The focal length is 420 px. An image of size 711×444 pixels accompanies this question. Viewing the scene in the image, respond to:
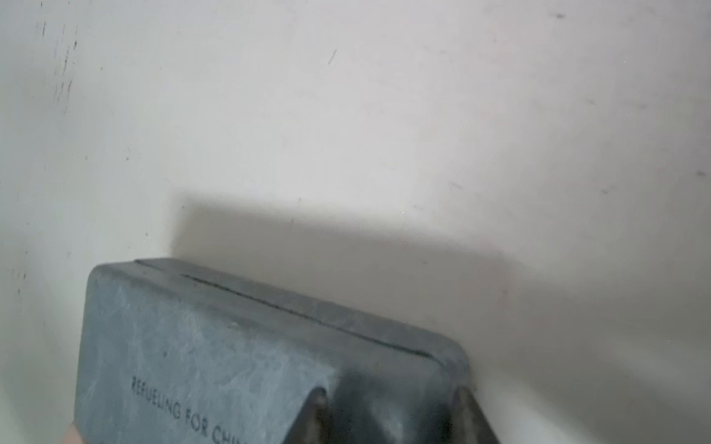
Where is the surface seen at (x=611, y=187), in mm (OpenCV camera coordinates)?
(60, -8, 94)

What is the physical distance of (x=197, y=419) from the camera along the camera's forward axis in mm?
130

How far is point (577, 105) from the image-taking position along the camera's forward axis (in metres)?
0.10

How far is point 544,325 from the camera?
10.4cm

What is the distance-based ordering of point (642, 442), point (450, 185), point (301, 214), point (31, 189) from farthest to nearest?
point (31, 189) > point (301, 214) > point (450, 185) > point (642, 442)

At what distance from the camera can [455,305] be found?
118 millimetres

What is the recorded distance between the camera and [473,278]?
0.375ft

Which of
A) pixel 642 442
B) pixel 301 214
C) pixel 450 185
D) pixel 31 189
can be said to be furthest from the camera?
pixel 31 189

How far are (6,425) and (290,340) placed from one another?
0.34 meters

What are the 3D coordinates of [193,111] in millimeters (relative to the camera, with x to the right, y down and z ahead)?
(-76, -49, 196)

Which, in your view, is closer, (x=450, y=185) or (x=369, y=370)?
(x=369, y=370)

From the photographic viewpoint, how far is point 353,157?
0.454 feet

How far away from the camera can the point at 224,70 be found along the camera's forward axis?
0.597 ft

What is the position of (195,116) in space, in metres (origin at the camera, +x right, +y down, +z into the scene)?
(-0.074, -0.047, 0.195)

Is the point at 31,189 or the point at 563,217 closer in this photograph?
the point at 563,217

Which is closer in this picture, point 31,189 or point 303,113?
point 303,113

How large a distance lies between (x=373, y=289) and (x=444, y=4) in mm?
85

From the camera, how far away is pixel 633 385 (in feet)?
0.30

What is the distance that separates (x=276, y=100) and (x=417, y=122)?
0.212 ft

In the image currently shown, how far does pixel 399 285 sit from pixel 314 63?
3.20 inches

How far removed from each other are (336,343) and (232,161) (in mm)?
99

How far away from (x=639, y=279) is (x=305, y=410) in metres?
0.08

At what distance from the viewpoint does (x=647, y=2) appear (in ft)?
0.29
